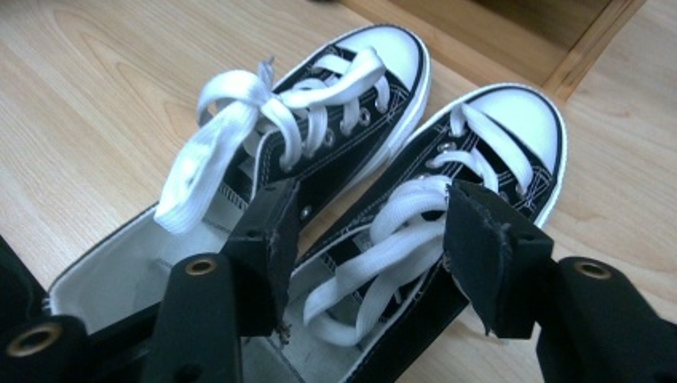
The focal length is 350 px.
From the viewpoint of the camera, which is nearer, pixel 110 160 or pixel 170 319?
pixel 170 319

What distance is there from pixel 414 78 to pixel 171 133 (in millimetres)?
170

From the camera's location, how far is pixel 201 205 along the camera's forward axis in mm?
145

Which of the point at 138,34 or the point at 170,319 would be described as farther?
the point at 138,34

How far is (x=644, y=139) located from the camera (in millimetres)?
255

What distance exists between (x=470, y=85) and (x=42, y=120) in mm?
317

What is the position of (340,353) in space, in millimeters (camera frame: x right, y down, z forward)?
(1, 83, 176)

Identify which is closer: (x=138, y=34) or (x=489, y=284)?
(x=489, y=284)

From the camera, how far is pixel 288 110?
5.82 inches

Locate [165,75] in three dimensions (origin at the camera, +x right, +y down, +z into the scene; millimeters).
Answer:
(-133, -89, 266)

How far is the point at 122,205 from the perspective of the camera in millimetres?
219

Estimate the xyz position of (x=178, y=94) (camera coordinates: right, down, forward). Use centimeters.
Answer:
(-12.0, -7.2, 25.9)

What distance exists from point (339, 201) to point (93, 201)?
15.7 cm

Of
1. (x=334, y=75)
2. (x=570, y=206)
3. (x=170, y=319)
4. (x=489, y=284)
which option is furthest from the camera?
(x=570, y=206)

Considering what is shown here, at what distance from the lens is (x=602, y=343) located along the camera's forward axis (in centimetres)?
5.1

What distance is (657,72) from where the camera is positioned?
28.7 cm

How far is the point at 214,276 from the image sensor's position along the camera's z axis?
6.7 centimetres

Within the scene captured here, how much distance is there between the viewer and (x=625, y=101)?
271 mm

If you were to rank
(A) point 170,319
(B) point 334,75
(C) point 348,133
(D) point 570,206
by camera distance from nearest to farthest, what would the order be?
(A) point 170,319, (C) point 348,133, (B) point 334,75, (D) point 570,206

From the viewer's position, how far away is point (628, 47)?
299 mm

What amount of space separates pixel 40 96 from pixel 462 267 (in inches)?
12.33

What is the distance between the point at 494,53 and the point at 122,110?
11.49 inches

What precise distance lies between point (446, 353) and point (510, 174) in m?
0.101
